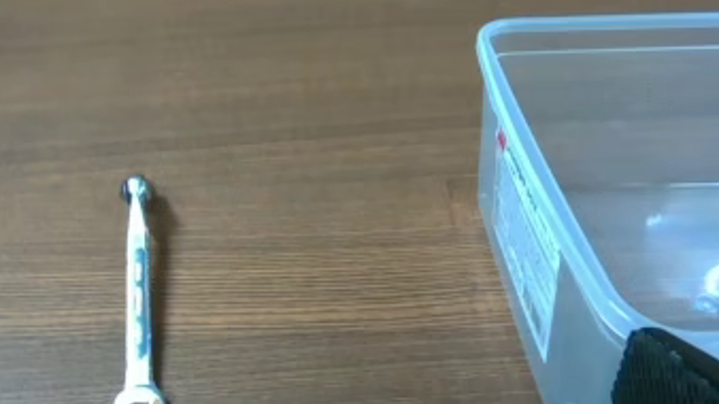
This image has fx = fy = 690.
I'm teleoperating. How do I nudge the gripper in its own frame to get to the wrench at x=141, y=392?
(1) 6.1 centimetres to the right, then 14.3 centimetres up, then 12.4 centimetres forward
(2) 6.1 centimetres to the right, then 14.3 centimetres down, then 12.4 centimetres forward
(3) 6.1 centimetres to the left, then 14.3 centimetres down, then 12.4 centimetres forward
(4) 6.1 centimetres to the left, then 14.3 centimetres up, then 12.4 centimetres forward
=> (3) 6.1 centimetres to the left, then 14.3 centimetres down, then 12.4 centimetres forward
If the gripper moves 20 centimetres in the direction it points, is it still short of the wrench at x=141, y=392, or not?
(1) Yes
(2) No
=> (2) No
